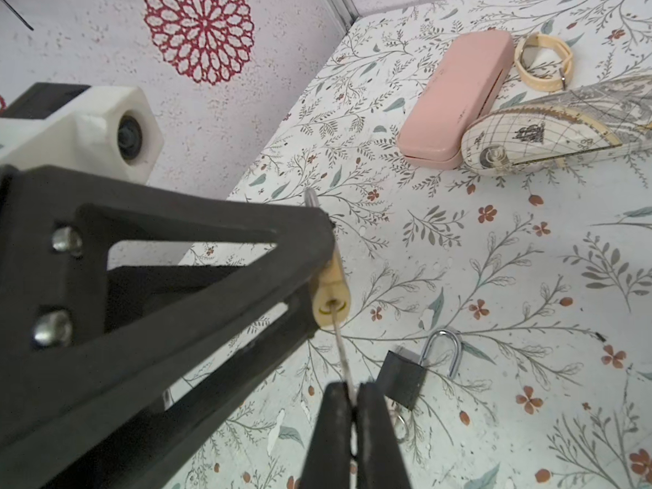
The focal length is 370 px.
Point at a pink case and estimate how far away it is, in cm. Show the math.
Location: (466, 79)
Edge pixels: (420, 166), (493, 30)
Size in pixels = √((493 - 420)² + (166 - 30)²) = 154 px
Actual size ≈ 16.7 cm
Distance from the camera = focal length · actual size / size in pixels = 370 · 16.7 / 154 = 40.1 cm
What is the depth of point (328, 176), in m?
0.47
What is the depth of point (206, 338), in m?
0.09
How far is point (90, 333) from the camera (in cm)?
8.6
